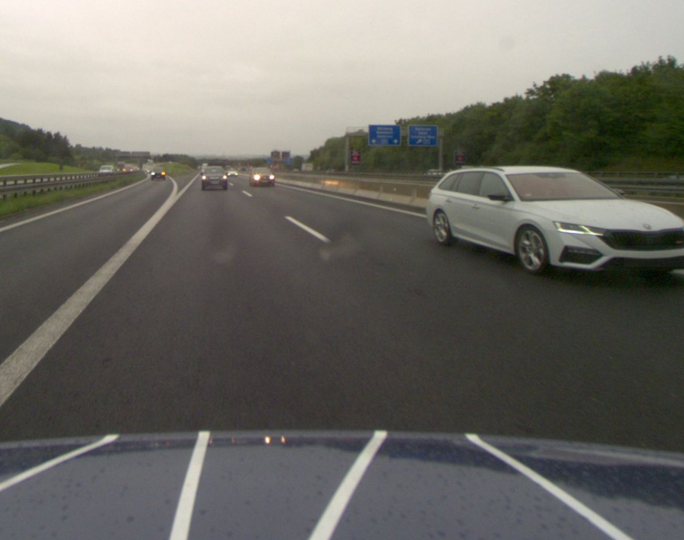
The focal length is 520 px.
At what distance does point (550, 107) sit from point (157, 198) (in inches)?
2661

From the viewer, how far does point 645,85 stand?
63.8m

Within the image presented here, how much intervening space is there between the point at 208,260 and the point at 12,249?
4483 mm

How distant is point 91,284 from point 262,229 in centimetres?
673

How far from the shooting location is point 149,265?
8.60 metres

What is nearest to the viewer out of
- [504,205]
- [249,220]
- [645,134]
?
[504,205]

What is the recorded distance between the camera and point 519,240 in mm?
8607

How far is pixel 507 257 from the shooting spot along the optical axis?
343 inches

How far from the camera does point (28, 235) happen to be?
1180 cm

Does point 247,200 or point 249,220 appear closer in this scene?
point 249,220

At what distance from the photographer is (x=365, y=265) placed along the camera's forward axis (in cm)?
901

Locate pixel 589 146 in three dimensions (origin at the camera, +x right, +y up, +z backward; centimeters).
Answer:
(2665, 1453, -6684)

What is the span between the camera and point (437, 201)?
10.6m

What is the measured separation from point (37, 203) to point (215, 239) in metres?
11.4

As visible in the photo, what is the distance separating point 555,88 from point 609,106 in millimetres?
16310

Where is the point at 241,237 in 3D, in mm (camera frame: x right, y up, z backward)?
(-2390, 721, -12013)

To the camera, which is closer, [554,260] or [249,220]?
[554,260]

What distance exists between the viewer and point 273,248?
10.7m

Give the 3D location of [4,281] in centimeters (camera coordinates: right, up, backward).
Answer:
(-511, -28, -711)

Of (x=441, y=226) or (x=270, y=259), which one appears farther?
(x=441, y=226)

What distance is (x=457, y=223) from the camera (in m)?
9.79

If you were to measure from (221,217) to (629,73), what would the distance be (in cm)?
6852

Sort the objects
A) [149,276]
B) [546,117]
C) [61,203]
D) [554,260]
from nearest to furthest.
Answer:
[149,276], [554,260], [61,203], [546,117]
